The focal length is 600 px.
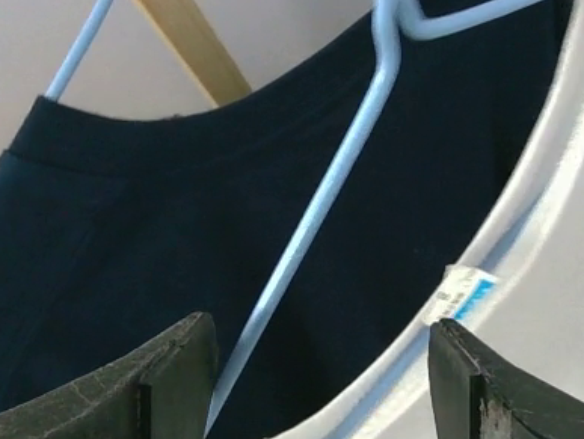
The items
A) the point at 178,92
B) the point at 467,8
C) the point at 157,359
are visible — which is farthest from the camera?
the point at 178,92

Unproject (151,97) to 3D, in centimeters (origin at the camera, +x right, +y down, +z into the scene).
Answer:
(-11.3, -9.9, 50.2)

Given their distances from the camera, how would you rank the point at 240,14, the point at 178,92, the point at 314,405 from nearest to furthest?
the point at 314,405 → the point at 240,14 → the point at 178,92

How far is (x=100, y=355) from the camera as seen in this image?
0.258 m

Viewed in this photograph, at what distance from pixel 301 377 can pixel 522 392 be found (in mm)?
280

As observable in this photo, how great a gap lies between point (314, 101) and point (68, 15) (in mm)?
262

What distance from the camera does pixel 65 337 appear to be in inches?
9.71

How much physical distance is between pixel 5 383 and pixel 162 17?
18.1 cm

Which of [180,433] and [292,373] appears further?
[292,373]

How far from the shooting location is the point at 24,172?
0.208 metres

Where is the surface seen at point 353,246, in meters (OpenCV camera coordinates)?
(0.033, 0.015, 0.311)

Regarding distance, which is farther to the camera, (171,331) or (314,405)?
(314,405)

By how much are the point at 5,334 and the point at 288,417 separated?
18.5 centimetres

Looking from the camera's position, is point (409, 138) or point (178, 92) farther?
point (178, 92)

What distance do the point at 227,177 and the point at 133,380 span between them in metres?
0.164

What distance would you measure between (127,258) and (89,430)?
6.83 inches

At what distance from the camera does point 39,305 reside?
0.772 ft

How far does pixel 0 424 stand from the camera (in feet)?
0.269

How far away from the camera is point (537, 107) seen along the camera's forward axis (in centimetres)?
35.6

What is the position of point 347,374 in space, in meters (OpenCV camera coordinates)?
(0.035, 0.098, 0.367)

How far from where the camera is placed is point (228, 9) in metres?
0.429

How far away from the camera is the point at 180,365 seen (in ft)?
0.383

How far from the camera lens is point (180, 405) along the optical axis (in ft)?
0.381
